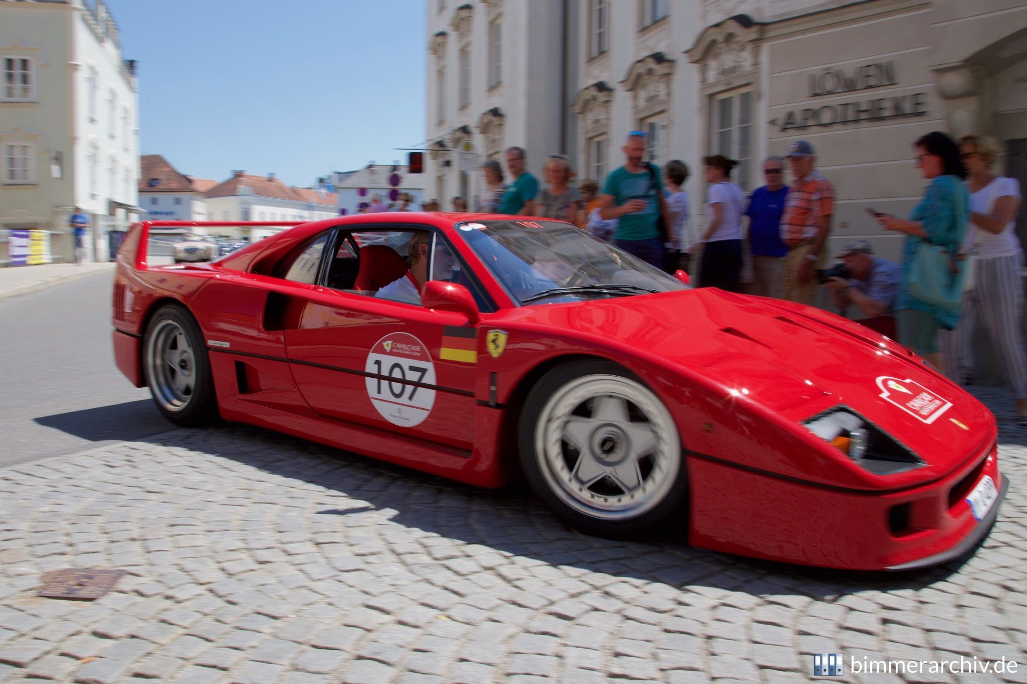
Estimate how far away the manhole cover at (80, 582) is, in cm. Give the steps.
Edge pixels: (41, 578), (116, 582)
Physical size ≈ 23.1 cm
Size in the image = √((116 − 41)² + (582 − 578)²) = 75 px
Focal length ≈ 870 px
Depth = focal length × physical size / size in the image = 870 × 23.1 / 75 = 268.0 cm
